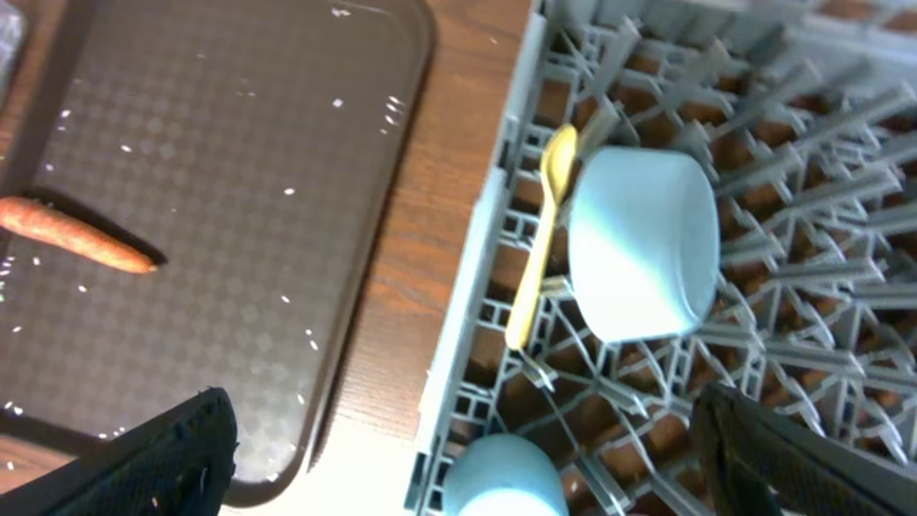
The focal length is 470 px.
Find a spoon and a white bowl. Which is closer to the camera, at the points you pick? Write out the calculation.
Spoon: pixel (559, 155), depth ≈ 32.4 cm
White bowl: pixel (645, 224), depth ≈ 23.0 cm
Depths: 23.0 < 32.4
Closer: white bowl
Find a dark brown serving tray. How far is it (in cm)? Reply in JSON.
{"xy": [211, 138], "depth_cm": 37.1}
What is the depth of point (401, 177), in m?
0.36
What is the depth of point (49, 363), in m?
0.36
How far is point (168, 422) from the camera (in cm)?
7.9
